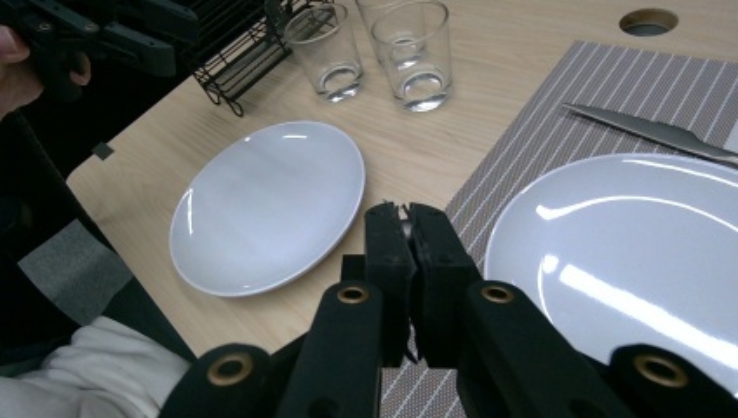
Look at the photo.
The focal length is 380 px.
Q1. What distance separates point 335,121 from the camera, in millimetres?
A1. 434 millimetres

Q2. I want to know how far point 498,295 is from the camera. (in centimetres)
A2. 7.4 centimetres

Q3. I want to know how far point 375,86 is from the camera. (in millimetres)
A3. 452 millimetres

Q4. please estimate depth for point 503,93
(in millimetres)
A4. 384 millimetres

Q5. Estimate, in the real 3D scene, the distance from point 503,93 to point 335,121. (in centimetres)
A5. 18.4 centimetres

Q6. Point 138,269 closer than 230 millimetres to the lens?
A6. Nope

